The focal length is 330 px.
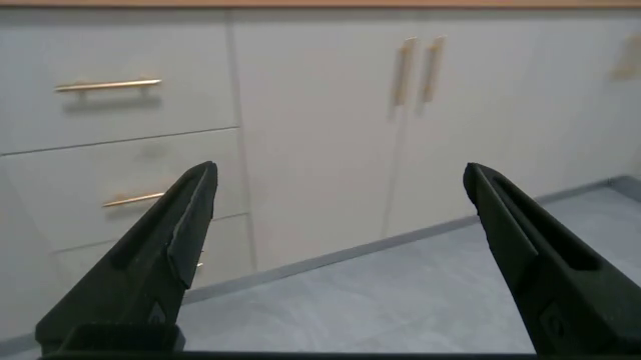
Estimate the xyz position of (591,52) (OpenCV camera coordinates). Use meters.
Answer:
(0.788, -0.379, 0.935)

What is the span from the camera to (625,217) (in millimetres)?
1307

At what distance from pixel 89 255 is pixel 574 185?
165.4 cm

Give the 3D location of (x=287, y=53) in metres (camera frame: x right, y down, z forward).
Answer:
(-0.060, -0.244, 0.615)

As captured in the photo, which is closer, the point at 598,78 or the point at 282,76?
the point at 282,76

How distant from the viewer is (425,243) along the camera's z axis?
3.697 ft

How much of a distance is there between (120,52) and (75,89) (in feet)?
0.297

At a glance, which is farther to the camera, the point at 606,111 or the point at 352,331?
the point at 606,111

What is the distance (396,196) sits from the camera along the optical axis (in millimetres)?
968

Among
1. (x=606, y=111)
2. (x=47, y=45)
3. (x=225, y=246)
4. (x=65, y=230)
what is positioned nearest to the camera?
(x=47, y=45)

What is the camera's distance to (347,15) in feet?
2.033

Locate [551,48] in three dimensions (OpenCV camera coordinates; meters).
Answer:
(0.623, -0.362, 0.867)

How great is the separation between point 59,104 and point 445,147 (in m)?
0.874

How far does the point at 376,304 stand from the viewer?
941 mm

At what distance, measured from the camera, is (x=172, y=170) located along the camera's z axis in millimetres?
651

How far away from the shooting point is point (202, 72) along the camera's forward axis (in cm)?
57.5

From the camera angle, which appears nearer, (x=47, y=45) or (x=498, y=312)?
(x=47, y=45)

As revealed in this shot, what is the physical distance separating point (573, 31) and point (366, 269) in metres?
0.884

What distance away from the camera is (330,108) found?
72.0 cm

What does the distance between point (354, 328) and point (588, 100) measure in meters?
1.041

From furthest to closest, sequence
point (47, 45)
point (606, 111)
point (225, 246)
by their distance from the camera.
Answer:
1. point (606, 111)
2. point (225, 246)
3. point (47, 45)

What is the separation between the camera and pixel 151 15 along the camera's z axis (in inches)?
19.54

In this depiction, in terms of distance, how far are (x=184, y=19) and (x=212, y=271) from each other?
0.590 metres
